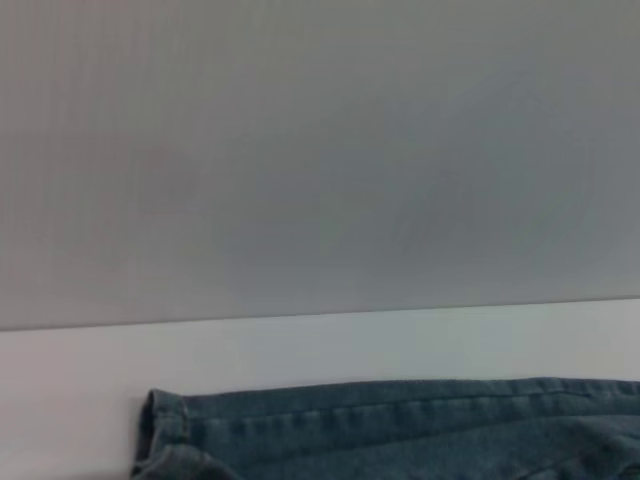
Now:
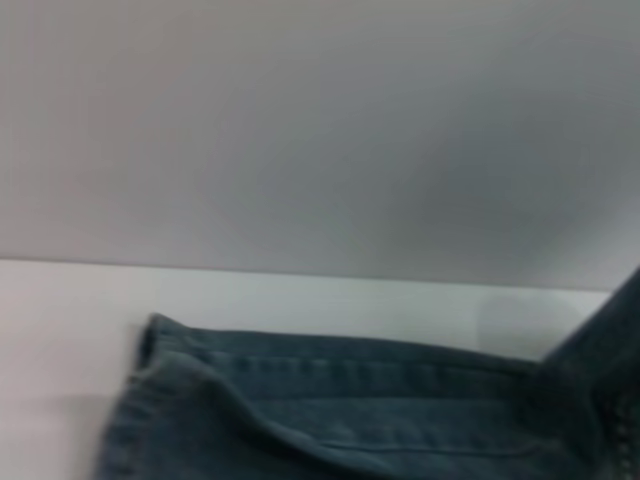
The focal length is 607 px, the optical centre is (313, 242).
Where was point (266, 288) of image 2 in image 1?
[259, 329]
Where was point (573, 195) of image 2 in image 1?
[554, 222]
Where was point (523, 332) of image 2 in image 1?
[511, 351]
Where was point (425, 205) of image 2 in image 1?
[408, 243]
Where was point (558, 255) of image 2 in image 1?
[545, 273]
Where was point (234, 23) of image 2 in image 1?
[207, 112]
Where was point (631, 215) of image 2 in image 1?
[615, 233]
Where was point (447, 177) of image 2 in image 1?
[427, 218]
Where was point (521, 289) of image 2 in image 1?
[510, 304]
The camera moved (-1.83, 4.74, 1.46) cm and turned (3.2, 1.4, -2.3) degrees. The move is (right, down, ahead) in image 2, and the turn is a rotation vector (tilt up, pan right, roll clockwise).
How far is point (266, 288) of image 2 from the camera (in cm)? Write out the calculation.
In image 1: (259, 329)
Lens distortion: small
Corrected for the turn = (259, 329) rotated by (-3.2, -1.4, 2.3) degrees = (239, 362)
Shift in y = 362 - 288 = 74 px
Pixels from centre = 362 - 242 = 120 px
Depth = (focal length * move down - pixels from centre * move ahead) / shift = (607 * 4.74 - 120 * 1.46) / 74 = (2877.18 - 175.2) / 74 = 2701.98 / 74 = 36.5 cm
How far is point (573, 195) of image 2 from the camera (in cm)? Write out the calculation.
In image 1: (554, 222)
Lens distortion: small
Corrected for the turn = (554, 222) rotated by (-3.2, -1.4, 2.3) degrees = (537, 265)
Shift in y = 265 - 195 = 70 px
Pixels from centre = 265 - 242 = 23 px
Depth = (focal length * move down - pixels from centre * move ahead) / shift = (607 * 4.74 - 23 * 1.46) / 70 = (2877.18 - 33.58) / 70 = 2843.6 / 70 = 40.6 cm
